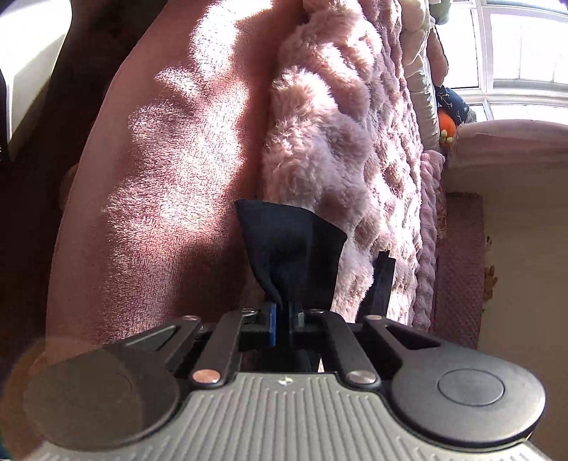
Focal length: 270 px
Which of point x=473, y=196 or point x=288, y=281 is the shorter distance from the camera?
point x=288, y=281
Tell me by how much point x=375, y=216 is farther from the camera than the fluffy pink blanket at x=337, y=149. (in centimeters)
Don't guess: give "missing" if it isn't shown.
6.1 cm
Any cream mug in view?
no
